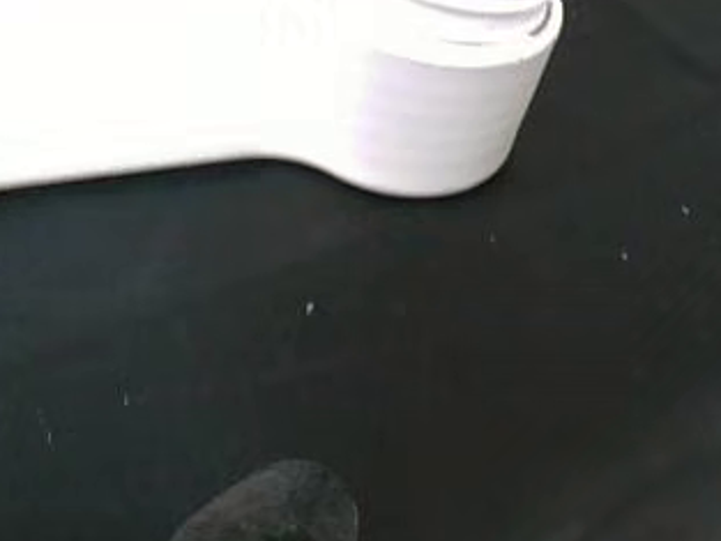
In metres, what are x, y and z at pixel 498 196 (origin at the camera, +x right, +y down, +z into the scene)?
(0.036, -0.019, 0.241)

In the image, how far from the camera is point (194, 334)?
0.196 metres

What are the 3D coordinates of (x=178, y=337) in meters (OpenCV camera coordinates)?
(-0.035, 0.014, 0.195)

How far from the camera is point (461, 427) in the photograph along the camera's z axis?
0.629ft

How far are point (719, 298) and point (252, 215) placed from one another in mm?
116

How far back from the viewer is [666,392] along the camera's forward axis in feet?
0.679

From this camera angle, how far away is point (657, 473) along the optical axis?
19.5cm

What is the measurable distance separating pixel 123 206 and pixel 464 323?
7.8 centimetres

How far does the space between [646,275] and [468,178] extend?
1.98 inches

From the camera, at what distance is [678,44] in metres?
0.303

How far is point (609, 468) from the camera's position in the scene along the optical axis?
0.627 ft

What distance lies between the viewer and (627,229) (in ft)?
0.790

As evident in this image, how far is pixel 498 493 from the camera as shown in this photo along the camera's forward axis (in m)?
0.183

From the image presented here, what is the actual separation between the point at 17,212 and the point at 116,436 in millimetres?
59

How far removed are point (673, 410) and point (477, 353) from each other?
4.6 centimetres

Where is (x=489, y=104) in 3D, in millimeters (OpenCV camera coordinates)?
(30, -37, 217)

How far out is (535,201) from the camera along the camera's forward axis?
242 millimetres
